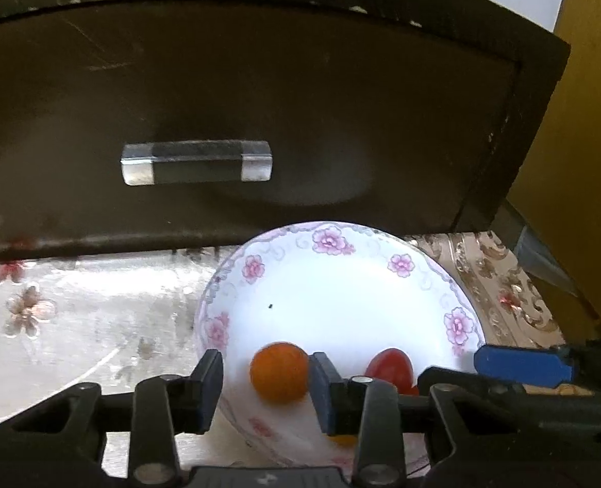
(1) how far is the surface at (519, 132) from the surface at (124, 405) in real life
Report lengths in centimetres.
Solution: Approximately 32.7 centimetres
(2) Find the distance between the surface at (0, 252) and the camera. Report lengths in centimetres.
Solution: Approximately 23.4 centimetres
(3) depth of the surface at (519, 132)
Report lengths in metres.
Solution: Approximately 0.275 metres
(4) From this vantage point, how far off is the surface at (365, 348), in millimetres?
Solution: Approximately 247 millimetres
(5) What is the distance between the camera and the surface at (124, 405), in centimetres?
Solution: Approximately 8.4 centimetres
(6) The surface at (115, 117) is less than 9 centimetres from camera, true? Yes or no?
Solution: No
